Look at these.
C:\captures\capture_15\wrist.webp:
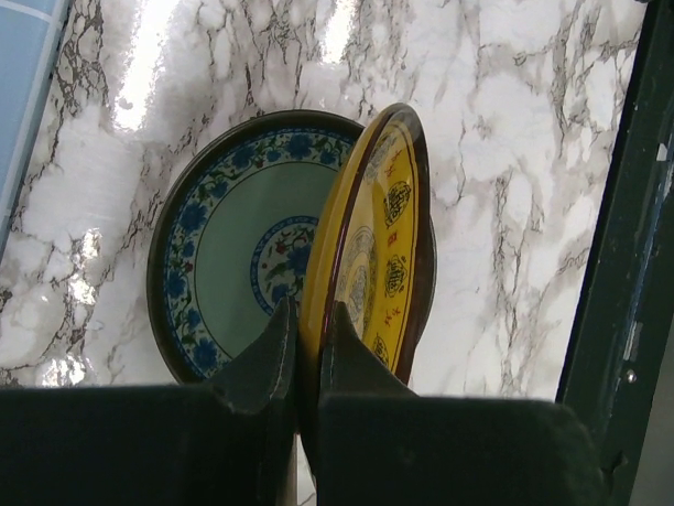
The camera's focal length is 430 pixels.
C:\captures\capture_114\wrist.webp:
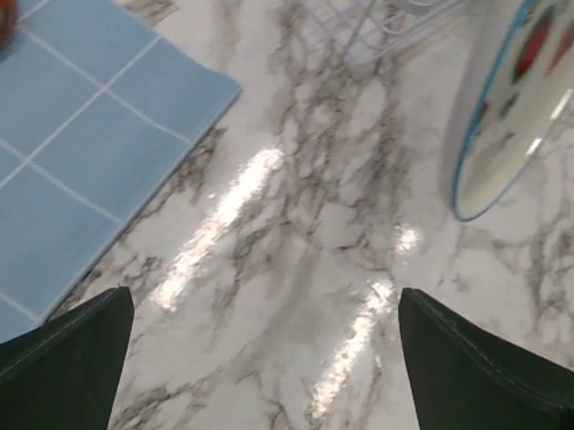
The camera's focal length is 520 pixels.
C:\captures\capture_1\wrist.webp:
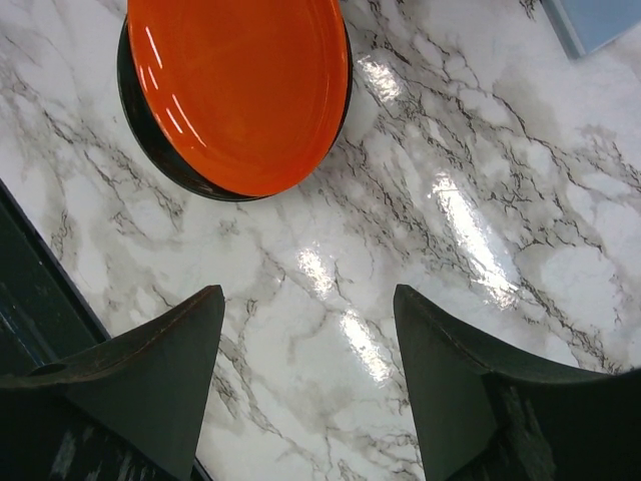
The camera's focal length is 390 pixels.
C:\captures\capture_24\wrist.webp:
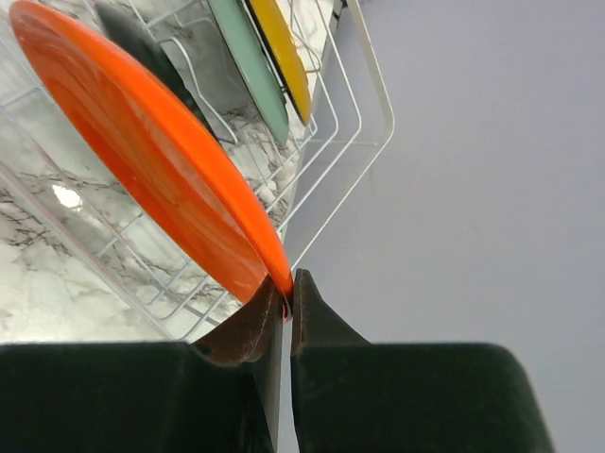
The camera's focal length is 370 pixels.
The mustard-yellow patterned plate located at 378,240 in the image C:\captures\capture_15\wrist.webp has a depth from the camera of 20.9 centimetres.
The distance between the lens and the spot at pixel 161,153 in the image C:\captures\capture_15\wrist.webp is 21.0 centimetres.
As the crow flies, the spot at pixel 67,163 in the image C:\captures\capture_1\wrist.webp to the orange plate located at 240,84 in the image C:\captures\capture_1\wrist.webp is 16.1 centimetres.
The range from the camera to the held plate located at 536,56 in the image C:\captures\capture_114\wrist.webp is 29.7 centimetres.
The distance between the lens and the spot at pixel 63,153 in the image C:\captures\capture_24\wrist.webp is 26.9 centimetres.
